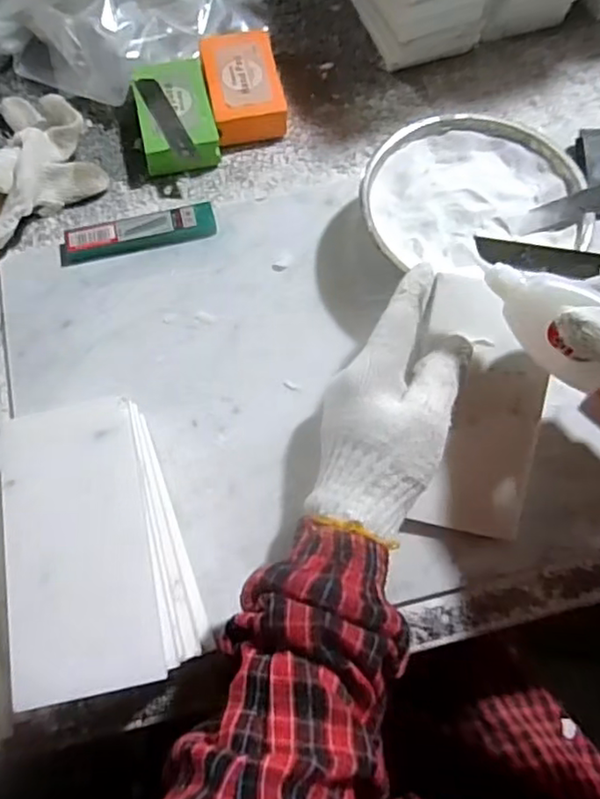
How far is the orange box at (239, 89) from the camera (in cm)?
51.8
